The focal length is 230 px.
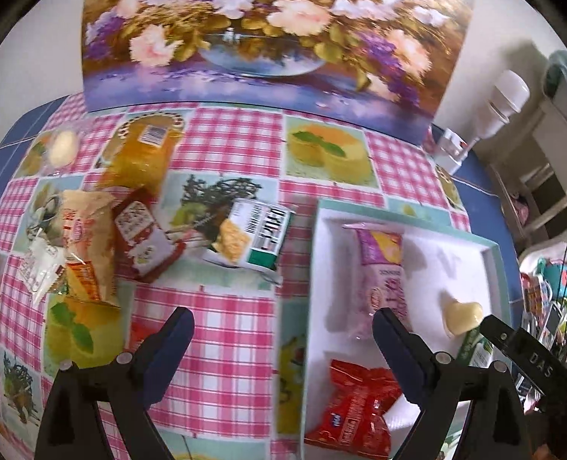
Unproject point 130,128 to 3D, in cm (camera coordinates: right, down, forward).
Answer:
(-21.4, -14.8, 25.2)

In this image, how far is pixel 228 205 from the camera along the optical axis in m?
0.220

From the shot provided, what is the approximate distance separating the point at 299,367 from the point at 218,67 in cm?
36.4

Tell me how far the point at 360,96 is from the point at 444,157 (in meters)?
0.178

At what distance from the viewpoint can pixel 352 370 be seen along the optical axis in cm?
15.2

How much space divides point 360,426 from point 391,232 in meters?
0.166

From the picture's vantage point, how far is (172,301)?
170mm

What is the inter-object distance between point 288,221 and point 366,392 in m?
0.147

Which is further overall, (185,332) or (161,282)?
(161,282)

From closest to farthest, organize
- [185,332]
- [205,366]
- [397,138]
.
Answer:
[185,332] < [205,366] < [397,138]

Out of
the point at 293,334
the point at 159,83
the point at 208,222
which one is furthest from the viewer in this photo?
the point at 159,83

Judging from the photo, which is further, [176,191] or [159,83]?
[159,83]

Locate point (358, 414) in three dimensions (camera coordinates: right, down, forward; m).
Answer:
(0.053, 0.126, 0.116)

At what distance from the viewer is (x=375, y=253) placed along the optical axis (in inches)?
6.95

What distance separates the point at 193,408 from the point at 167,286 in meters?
0.105

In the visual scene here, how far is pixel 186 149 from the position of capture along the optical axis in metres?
0.245

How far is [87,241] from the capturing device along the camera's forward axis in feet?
0.431

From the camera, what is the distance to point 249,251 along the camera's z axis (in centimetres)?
17.3

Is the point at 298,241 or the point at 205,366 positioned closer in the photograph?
the point at 205,366

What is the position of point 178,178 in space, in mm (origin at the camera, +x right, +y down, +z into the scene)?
(-111, -56, 225)

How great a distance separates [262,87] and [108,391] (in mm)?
345

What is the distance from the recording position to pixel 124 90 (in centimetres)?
25.5

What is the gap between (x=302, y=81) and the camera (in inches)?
10.77
